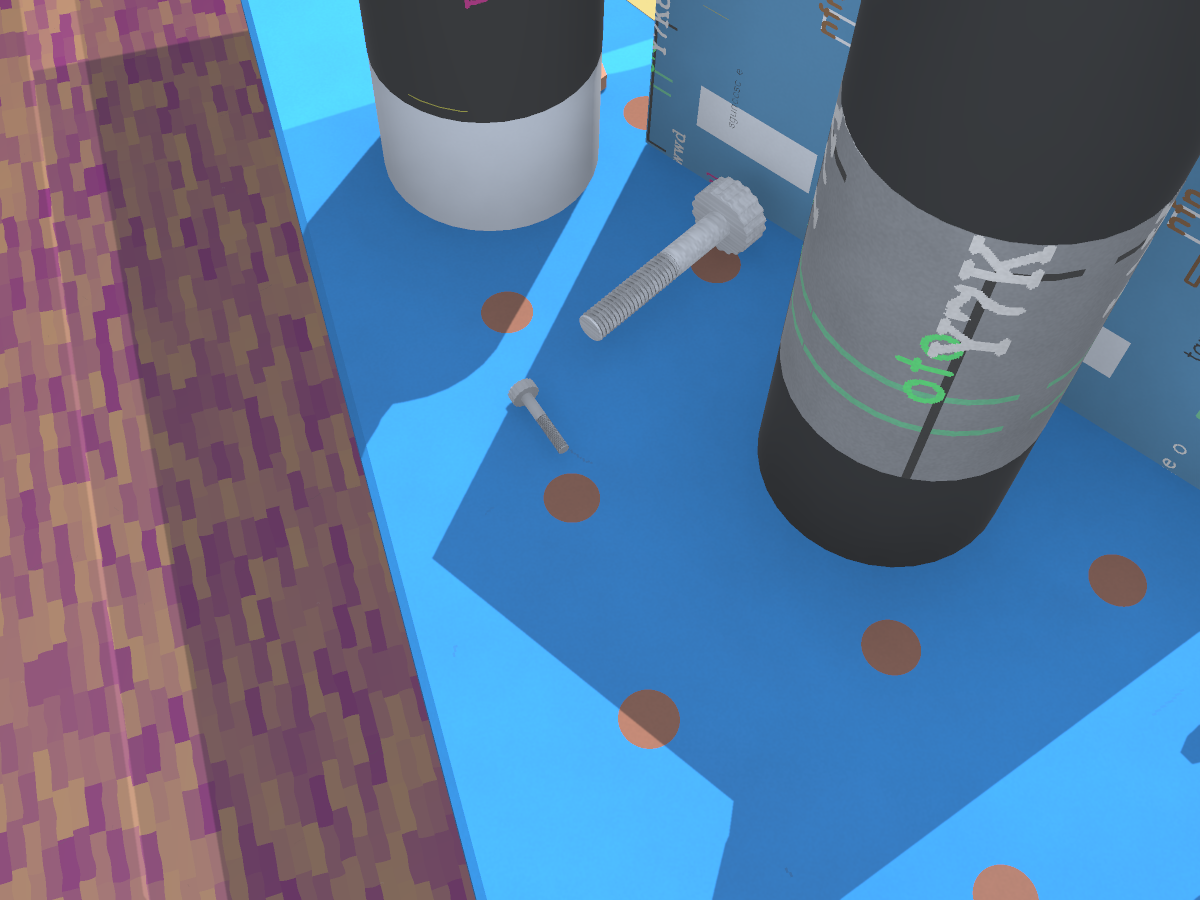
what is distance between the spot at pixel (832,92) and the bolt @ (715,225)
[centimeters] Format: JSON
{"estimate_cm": 4.7}
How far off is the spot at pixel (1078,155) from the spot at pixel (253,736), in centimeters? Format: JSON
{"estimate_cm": 98.2}
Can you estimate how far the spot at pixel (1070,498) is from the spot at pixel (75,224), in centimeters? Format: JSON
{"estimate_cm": 122.4}
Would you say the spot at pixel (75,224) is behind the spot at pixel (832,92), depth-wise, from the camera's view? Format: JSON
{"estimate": true}
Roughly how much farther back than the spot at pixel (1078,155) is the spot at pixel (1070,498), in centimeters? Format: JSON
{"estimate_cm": 12.6}
